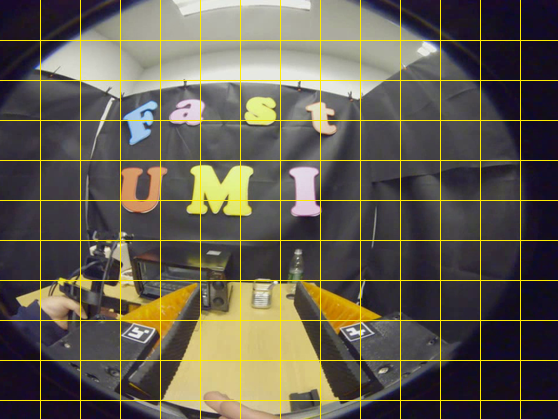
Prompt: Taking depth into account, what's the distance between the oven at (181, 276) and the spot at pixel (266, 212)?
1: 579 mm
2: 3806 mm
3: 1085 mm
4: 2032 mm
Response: 1

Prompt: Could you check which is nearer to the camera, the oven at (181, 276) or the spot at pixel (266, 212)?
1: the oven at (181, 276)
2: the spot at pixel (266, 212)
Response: 1

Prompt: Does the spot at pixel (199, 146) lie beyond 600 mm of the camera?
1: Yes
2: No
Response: 1

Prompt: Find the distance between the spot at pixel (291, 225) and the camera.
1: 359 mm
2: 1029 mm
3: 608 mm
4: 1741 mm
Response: 2

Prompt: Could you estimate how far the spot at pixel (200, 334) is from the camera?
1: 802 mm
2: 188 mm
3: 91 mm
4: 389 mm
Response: 4

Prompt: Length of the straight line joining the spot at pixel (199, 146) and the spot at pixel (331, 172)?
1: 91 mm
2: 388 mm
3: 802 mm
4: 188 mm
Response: 3

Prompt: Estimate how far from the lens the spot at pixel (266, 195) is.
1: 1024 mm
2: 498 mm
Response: 1

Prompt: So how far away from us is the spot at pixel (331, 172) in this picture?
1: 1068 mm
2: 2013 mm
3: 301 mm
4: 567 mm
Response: 1

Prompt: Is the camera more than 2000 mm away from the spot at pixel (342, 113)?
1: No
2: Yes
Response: 1

